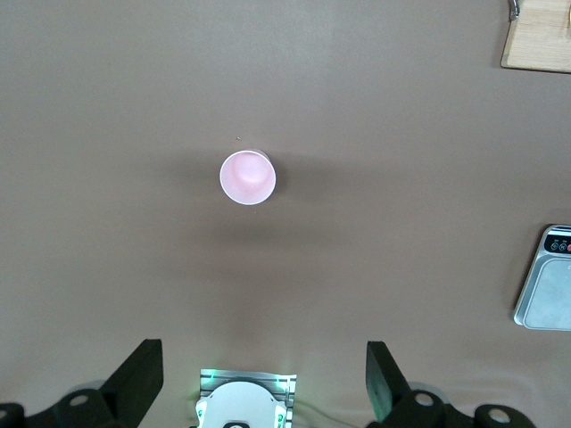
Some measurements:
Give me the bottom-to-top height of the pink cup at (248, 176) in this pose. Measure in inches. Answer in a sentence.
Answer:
I'd say 2.6 in.
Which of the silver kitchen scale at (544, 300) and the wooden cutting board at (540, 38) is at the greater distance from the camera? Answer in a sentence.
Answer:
The silver kitchen scale, it's more distant.
